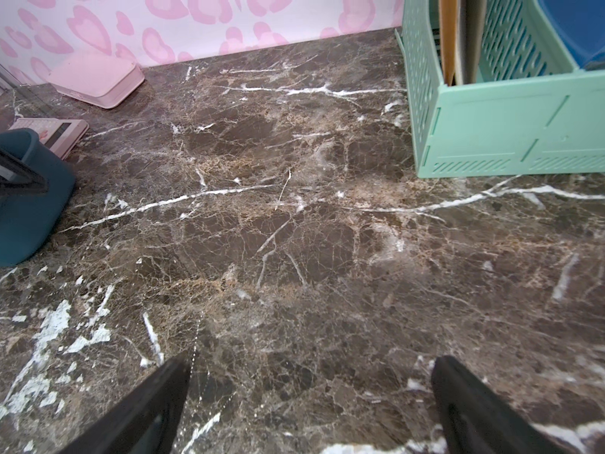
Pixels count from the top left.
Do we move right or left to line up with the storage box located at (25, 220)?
Should be left.
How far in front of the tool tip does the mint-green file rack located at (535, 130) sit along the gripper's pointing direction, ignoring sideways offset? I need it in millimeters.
I'd say 145mm.
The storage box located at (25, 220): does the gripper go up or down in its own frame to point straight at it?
Go down.
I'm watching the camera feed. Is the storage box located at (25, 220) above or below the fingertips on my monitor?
The storage box located at (25, 220) appears above the fingertips in the shot.
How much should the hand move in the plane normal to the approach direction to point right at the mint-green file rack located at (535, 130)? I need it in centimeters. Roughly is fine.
Go 17cm right and 6cm up.
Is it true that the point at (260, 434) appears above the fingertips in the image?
No.
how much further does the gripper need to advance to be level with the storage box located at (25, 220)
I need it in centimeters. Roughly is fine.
Around 19cm forward.
